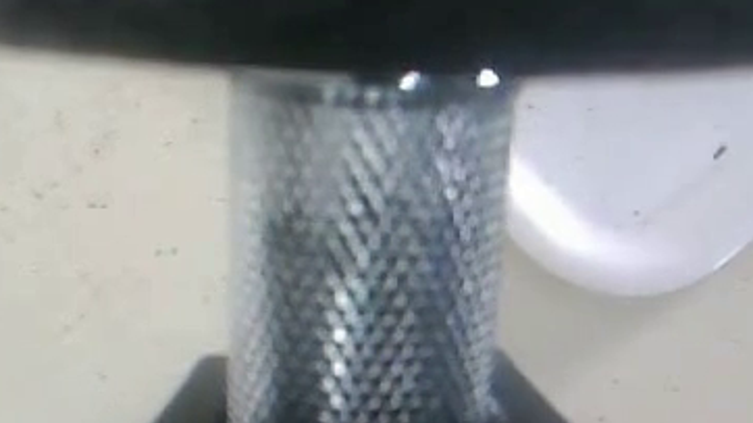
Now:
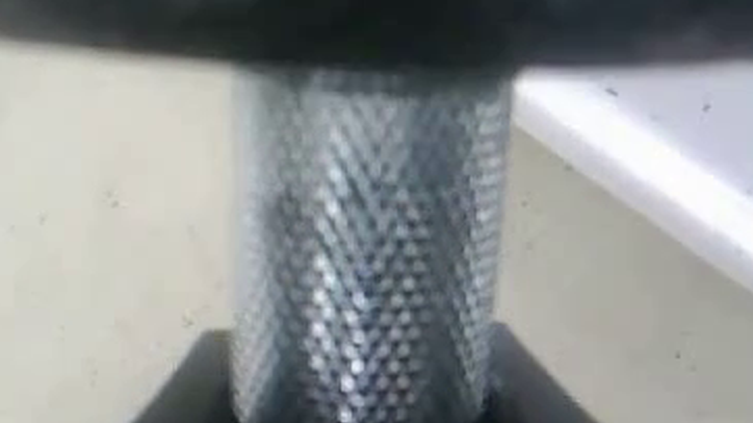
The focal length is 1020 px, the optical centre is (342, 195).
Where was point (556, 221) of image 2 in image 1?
hidden
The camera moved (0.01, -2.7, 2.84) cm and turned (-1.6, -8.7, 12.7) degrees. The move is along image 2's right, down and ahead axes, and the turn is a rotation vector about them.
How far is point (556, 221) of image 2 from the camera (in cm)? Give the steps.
In image 1: hidden, so can't triangulate
Depth by eye ~ 23.8 cm
